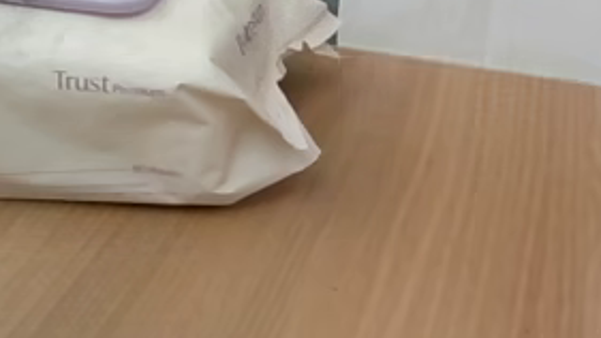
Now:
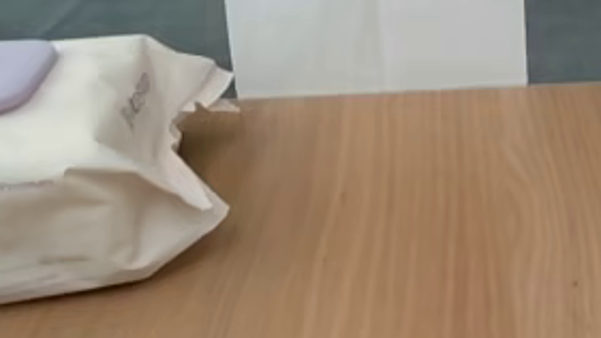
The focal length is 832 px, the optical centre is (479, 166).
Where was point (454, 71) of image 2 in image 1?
[555, 61]
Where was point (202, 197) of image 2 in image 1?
[299, 137]
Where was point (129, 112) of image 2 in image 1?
[243, 39]
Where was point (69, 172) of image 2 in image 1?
[181, 87]
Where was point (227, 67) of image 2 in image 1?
[335, 12]
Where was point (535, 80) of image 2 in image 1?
out of view
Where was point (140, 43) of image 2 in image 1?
out of view
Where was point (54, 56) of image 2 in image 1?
out of view
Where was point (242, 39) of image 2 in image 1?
out of view
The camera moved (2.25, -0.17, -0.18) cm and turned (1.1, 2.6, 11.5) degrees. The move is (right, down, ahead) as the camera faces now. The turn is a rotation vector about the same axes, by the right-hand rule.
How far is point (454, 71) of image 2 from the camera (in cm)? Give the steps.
Same point in image 1: (555, 61)
Lens distortion: small
Without the rotation = (555, 61) rotated by (-1.1, -2.6, -11.5) degrees = (496, 68)
Disparity in x = 496 - 454 = 42 px
Pixels from centre = 496 - 479 = 17 px
Depth = (focal length * move right - pixels from centre * move ahead) / disparity = (832 * 2.25 - 17 * (-0.18)) / 42 = (1872 - (-3.06)) / 42 = 1875.06 / 42 = 44.6 cm
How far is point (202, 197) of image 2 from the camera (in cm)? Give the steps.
Same point in image 1: (299, 137)
Lens distortion: small
Without the rotation = (299, 137) rotated by (-1.1, -2.6, -11.5) degrees = (259, 193)
Disparity in x = 259 - 202 = 57 px
Pixels from centre = 259 - 479 = -220 px
Depth = (focal length * move right - pixels from centre * move ahead) / disparity = (832 * 2.25 - (-220) * (-0.18)) / 57 = (1872 - 39.6) / 57 = 1832.4 / 57 = 32.1 cm
